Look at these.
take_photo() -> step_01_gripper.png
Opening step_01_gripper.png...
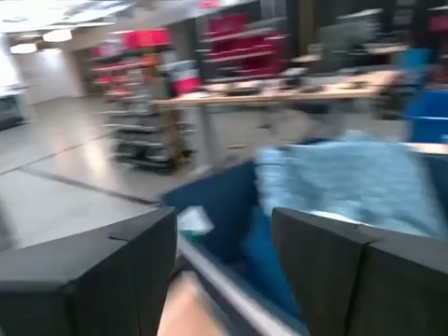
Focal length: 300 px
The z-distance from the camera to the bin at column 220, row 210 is 41 cm.
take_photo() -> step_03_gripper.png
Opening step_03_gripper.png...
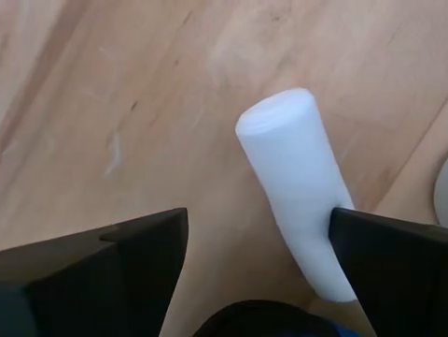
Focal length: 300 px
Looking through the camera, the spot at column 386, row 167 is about 13 cm away.
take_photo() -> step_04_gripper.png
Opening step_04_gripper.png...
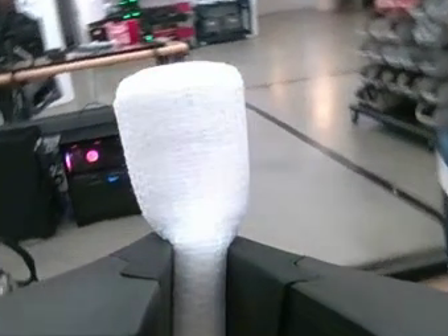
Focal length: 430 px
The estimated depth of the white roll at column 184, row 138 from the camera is 10 cm.
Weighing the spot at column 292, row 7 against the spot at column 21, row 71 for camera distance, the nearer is the spot at column 21, row 71.
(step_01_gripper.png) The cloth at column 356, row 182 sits 34 cm from the camera.
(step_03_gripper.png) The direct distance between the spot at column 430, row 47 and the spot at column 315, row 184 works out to 7 cm.
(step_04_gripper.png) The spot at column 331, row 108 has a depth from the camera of 361 cm.
